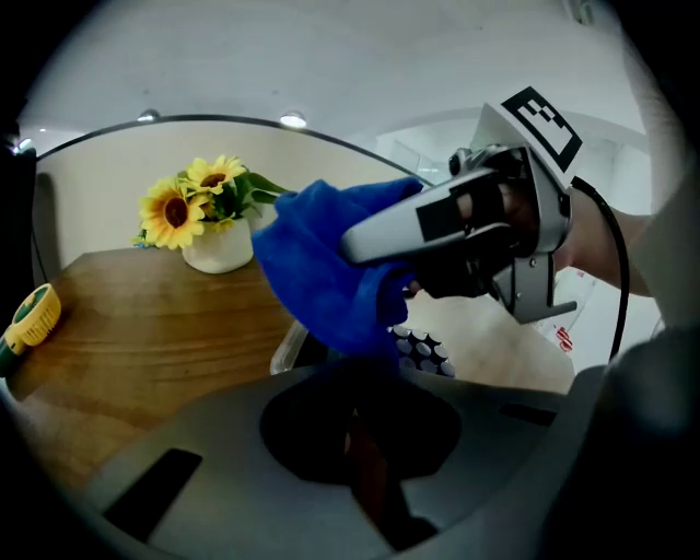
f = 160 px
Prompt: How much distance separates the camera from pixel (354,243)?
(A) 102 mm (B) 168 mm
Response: A

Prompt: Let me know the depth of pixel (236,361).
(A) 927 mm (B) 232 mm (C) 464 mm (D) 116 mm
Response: D

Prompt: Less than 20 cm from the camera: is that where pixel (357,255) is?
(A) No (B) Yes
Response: B

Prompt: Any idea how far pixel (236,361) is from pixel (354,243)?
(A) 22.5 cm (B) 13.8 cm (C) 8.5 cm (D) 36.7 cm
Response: B

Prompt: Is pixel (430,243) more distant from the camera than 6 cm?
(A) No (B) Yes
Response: B

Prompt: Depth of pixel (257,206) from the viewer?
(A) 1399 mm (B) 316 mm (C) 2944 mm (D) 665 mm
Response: B

